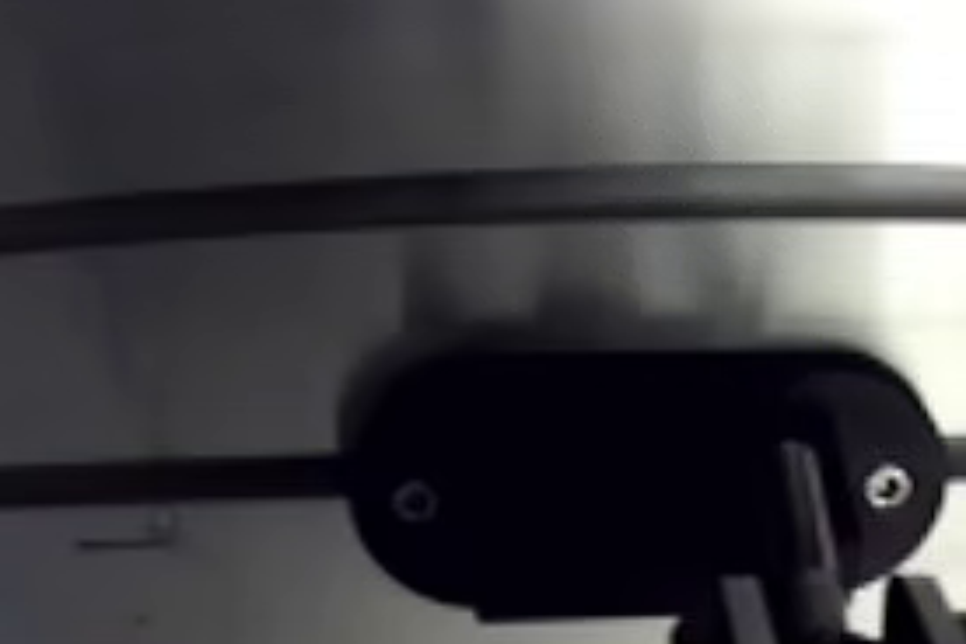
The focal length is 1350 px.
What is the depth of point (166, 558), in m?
0.245
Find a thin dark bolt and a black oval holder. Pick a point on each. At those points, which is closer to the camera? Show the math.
Thin dark bolt: at (803, 523), depth: about 18.9 cm
Black oval holder: at (586, 477), depth: about 22.4 cm
Depths: 18.9 < 22.4
Closer to the camera: thin dark bolt
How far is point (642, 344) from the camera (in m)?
0.228
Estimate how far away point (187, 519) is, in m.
0.242
